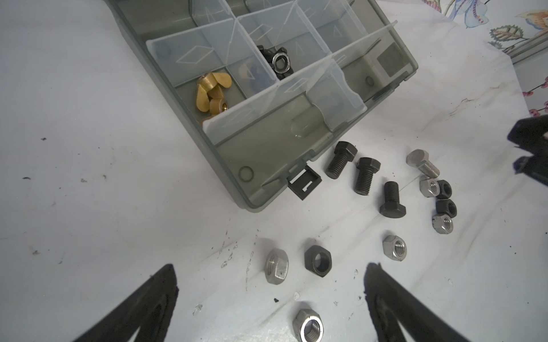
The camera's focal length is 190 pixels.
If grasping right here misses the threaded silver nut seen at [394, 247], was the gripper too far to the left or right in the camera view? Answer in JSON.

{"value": "left"}

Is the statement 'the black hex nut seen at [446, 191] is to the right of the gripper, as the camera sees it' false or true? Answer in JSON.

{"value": "true"}

